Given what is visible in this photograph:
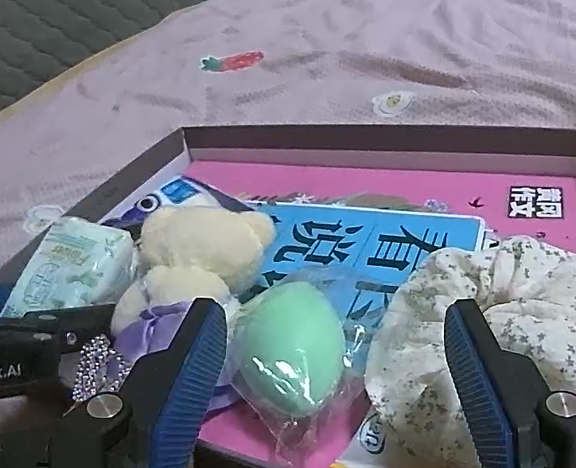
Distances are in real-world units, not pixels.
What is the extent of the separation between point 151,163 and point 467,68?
0.283 metres

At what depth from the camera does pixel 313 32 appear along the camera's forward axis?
1.849ft

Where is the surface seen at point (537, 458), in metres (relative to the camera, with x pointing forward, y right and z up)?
(0.067, 0.039, -0.038)

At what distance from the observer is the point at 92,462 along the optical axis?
0.068 m

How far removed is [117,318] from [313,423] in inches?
3.97

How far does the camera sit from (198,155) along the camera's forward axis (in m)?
0.384

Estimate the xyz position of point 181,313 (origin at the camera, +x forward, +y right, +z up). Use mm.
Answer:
(190, -42, -32)

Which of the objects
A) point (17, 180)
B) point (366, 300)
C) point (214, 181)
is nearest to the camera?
point (366, 300)

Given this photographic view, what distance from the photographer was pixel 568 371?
0.338 feet

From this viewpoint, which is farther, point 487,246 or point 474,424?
point 487,246

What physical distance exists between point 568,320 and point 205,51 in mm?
573

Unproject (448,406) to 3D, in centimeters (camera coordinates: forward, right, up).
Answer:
(12.5, 4.3, -4.9)

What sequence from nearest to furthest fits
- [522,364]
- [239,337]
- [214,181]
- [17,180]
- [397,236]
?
1. [522,364]
2. [239,337]
3. [397,236]
4. [214,181]
5. [17,180]

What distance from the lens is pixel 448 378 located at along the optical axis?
134 mm

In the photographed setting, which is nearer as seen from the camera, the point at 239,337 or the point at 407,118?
the point at 239,337

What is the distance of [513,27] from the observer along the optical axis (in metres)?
0.458

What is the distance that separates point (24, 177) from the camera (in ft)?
1.335

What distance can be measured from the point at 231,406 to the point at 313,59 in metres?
0.380

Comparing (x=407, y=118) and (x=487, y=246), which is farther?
(x=407, y=118)

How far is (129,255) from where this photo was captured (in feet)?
0.746

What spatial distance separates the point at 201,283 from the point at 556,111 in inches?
10.80

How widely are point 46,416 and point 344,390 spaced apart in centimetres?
13.8

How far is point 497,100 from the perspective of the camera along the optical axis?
1.097ft
